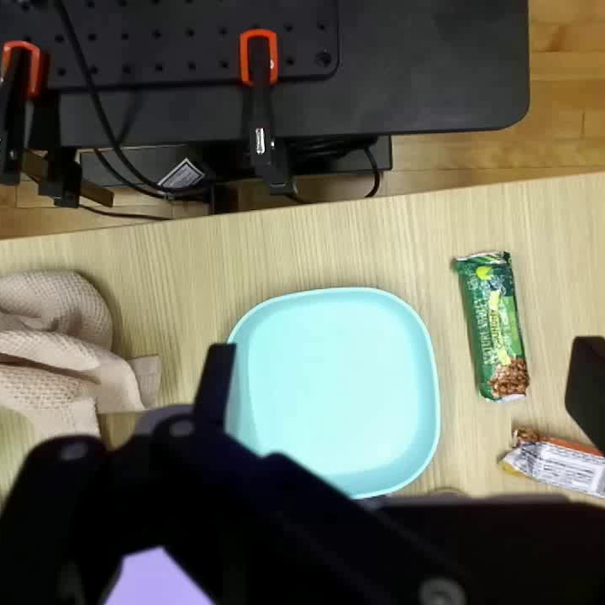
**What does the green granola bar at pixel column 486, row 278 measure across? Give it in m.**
roughly 0.043 m

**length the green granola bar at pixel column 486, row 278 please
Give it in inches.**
It measures roughly 5.2 in.

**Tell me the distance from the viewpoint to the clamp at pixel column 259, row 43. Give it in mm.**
482 mm from the camera.

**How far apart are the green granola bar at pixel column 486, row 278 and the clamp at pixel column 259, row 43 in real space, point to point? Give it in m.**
About 0.272 m, straight-line.

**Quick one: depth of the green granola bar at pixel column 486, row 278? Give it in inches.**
Approximately 20.9 in.

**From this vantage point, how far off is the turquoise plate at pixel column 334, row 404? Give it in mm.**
About 562 mm.

